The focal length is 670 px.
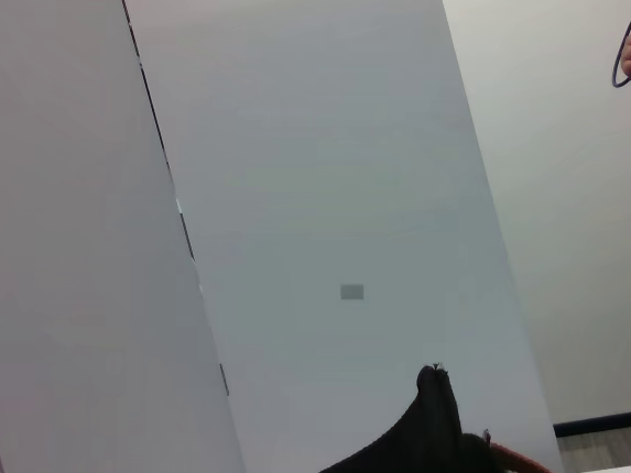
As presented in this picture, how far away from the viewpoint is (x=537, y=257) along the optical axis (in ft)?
7.980

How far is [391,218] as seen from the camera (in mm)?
857

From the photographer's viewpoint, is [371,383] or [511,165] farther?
[511,165]

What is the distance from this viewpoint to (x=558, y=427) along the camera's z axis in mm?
2505

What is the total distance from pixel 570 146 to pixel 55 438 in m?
2.176

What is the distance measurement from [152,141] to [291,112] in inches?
7.27

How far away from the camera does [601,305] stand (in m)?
2.415

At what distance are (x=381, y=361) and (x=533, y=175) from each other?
1717mm

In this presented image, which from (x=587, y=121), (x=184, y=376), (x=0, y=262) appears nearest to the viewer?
(x=0, y=262)

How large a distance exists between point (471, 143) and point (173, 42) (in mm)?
410

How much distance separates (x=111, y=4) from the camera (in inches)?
33.66

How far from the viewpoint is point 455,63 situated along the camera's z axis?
2.740ft

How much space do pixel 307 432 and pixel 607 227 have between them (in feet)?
6.006

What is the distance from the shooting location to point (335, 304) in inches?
34.54

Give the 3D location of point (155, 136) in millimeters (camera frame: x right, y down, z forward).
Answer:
(-211, -132, 891)

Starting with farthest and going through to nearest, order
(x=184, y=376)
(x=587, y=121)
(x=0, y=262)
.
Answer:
(x=587, y=121) > (x=184, y=376) > (x=0, y=262)

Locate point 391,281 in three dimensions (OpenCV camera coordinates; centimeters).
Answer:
(9.8, 5.8, 86.2)

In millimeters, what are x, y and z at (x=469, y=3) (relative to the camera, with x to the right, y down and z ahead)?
(536, -812, 2367)

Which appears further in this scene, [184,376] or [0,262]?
[184,376]

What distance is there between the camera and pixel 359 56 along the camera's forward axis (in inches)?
33.57

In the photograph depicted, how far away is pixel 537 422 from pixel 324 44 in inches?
21.47

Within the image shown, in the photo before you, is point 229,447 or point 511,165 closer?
point 229,447

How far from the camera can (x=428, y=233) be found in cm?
85.1
